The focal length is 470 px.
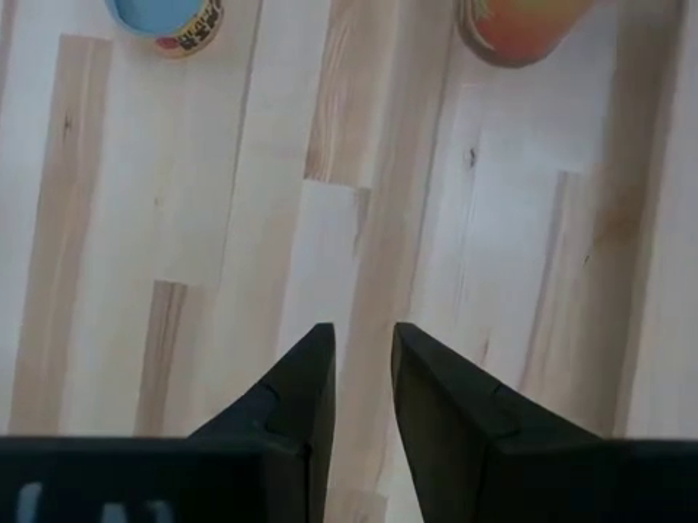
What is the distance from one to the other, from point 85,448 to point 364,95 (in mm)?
292

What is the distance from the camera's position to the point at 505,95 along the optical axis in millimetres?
297

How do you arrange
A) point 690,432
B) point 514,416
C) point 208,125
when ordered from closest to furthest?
point 514,416
point 690,432
point 208,125

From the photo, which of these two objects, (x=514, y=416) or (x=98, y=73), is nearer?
(x=514, y=416)

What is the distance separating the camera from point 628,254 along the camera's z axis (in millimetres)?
296

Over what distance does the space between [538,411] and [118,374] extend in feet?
0.992

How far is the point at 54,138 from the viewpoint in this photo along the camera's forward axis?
0.303 metres

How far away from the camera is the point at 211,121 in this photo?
301mm

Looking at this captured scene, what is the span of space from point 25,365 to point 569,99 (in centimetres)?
39.4

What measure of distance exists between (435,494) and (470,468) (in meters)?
0.019

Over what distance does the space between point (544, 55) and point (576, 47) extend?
2.3 cm

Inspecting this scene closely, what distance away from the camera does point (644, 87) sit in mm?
295

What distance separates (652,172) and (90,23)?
0.371 m

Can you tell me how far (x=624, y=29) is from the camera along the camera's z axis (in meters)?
0.295

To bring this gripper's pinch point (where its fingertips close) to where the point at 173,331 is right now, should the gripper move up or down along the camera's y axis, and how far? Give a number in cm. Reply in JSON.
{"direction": "down", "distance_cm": 2.7}

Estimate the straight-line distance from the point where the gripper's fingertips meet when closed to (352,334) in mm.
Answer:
192

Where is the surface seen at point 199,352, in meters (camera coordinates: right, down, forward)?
(-0.098, 0.060, 0.302)

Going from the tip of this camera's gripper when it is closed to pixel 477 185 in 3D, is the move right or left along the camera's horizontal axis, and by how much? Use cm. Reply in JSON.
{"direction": "right", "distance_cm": 7.6}

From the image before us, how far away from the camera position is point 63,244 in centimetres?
30.4

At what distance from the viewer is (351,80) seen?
0.981 ft

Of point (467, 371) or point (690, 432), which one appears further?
point (690, 432)

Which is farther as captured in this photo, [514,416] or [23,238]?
[23,238]

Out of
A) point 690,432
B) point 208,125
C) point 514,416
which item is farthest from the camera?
point 208,125

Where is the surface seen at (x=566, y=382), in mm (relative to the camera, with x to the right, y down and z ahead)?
(133, 75, 297)

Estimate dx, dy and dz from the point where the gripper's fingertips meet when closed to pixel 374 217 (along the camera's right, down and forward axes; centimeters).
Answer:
(1.2, -4.7, 19.0)

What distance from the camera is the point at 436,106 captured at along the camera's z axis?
0.978 feet

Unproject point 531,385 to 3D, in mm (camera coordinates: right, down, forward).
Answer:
(112, 77, 298)
